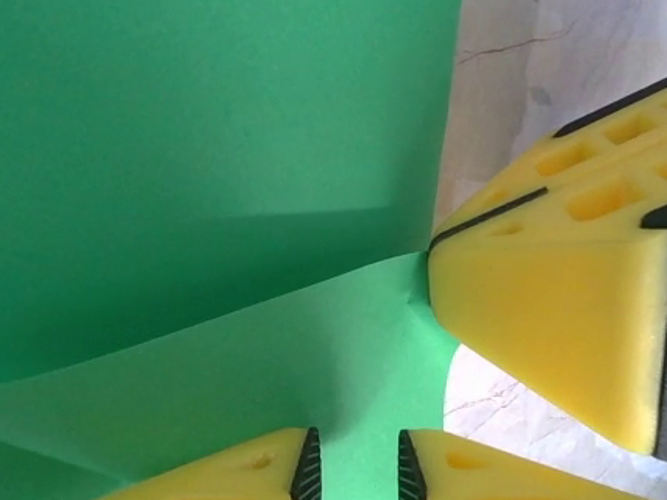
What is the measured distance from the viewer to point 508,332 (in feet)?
0.312

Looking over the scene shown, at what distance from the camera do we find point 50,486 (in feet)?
0.255

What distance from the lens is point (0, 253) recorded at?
0.070 meters

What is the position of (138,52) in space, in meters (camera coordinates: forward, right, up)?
(0.072, -0.023, 0.023)

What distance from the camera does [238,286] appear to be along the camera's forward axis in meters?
0.094

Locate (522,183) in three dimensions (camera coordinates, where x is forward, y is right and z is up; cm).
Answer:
(10.6, 3.3, 1.2)

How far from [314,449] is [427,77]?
0.209 feet

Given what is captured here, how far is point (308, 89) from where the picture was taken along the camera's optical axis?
90 millimetres

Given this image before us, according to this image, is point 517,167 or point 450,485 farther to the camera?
point 517,167

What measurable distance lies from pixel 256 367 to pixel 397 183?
0.042 meters

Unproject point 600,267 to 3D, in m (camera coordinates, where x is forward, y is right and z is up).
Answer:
(0.079, 0.035, -0.002)

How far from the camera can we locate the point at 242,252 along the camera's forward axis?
9.2 cm

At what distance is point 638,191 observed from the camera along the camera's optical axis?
0.085m

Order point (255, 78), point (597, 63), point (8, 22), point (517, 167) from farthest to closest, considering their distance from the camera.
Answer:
point (597, 63) → point (517, 167) → point (255, 78) → point (8, 22)

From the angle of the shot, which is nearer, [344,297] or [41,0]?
[41,0]

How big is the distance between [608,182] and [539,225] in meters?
0.013

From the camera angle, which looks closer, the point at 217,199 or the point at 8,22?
the point at 8,22

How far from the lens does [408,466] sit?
0.277 feet

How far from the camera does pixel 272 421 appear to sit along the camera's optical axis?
0.305ft

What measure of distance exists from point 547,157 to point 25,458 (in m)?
0.094

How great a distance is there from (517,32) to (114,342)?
92 millimetres

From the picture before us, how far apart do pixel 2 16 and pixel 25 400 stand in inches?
1.59

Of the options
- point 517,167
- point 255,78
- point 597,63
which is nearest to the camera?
point 255,78
